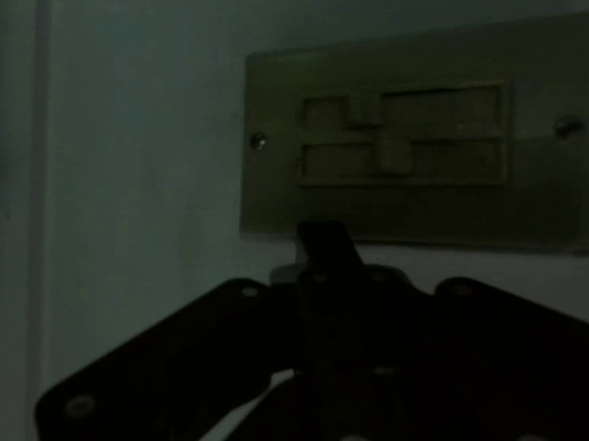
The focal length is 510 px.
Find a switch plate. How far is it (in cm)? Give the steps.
Location: (417, 151)
Endpoints: (417, 243), (423, 33)
Size in pixels = √((423 - 417)² + (243 - 33)²) = 210 px
Physical size ≈ 6.8 cm
Distance from the camera = focal length · physical size / size in pixels = 510 · 6.8 / 210 = 16.5 cm
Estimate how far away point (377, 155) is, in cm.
16.5
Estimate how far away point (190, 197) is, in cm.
24.8
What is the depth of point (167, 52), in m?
0.254
